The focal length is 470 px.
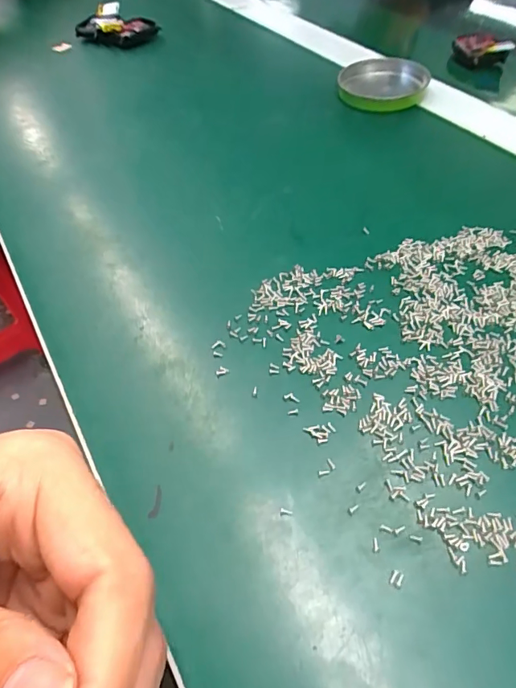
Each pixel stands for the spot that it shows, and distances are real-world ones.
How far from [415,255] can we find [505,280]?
44mm

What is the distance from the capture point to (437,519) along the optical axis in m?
0.162

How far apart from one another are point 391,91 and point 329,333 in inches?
9.73

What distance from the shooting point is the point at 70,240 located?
2.527 feet

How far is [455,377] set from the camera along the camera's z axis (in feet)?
0.643

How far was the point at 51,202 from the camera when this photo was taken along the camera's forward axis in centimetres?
70.7

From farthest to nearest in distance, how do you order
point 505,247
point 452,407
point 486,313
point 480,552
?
point 505,247, point 486,313, point 452,407, point 480,552

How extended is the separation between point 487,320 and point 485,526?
0.095 metres

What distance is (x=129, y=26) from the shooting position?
0.449 m

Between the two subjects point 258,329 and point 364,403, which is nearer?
point 364,403

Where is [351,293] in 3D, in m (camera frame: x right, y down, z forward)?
(0.046, -0.025, 0.229)

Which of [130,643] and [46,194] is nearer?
[130,643]

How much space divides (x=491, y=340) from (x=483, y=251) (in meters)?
0.059

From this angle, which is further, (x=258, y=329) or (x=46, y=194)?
(x=46, y=194)

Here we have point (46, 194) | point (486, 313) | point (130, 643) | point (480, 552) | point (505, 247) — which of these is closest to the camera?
point (130, 643)

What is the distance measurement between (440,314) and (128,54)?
40.9cm

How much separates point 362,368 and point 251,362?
4.9 centimetres

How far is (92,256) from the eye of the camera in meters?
0.790

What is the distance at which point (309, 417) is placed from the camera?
19.1 centimetres

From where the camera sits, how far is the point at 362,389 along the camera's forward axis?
19.7 centimetres

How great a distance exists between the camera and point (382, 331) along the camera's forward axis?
0.708 feet

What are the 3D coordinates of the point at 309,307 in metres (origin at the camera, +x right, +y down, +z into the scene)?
(0.025, -0.018, 0.227)

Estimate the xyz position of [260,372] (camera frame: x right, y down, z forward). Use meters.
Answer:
(0.001, 0.013, 0.207)
